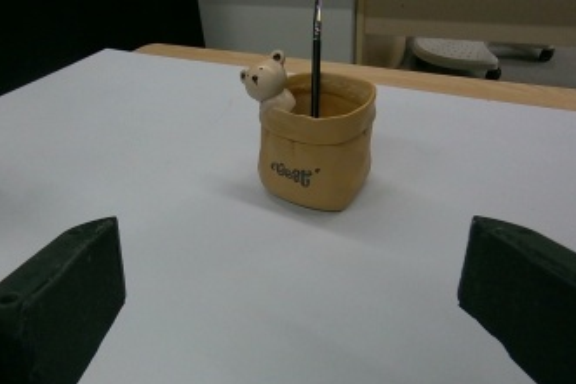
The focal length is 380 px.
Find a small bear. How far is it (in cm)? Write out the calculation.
Location: (263, 77)
Edge pixels: (246, 88), (285, 79)
Span in pixels = sqrt((285 - 246)^2 + (88 - 79)^2) = 40 px
Actual span: about 2.5 cm
Distance from the camera = focal length * actual span / span in pixels = 380 * 2.5 / 40 = 23.8 cm
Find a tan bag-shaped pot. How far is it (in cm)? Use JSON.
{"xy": [315, 148], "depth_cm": 24.0}
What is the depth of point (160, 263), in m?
0.258
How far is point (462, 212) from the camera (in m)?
0.258
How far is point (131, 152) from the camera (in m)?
0.380
